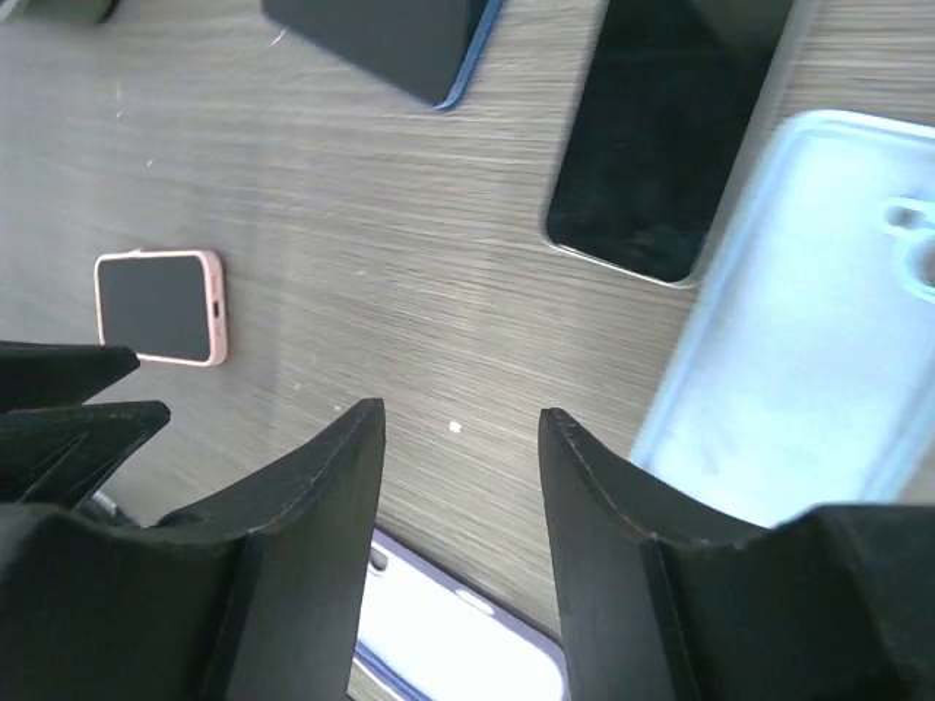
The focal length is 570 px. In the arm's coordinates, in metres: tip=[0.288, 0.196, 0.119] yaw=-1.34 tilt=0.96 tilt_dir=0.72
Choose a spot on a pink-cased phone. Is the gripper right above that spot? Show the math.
Pink-cased phone: at (215, 310)
Spot straight below the gripper: (602, 381)
Gap right in the picture ≈ -0.250 m
Gap up in the picture ≈ 0.027 m
Picture right, in the arm's axes = (cos(yaw), sin(yaw)) = (cos(-1.34), sin(-1.34)) = (0.229, -0.973)
Picture up, in the arm's axes = (-sin(yaw), cos(yaw)) = (0.973, 0.229)
Move = gap right * picture right + gap up * picture up = -0.250 * (0.229, -0.973) + 0.027 * (0.973, 0.229) = (-0.031, 0.249) m
Target = tip + move = (0.288, 0.196) + (-0.031, 0.249) = (0.257, 0.445) m
Distance to move = sqrt((-0.031)^2 + 0.249^2) = 0.251 m
Lined up (within 0.02 m)? 0.251 >= 0.02, so no
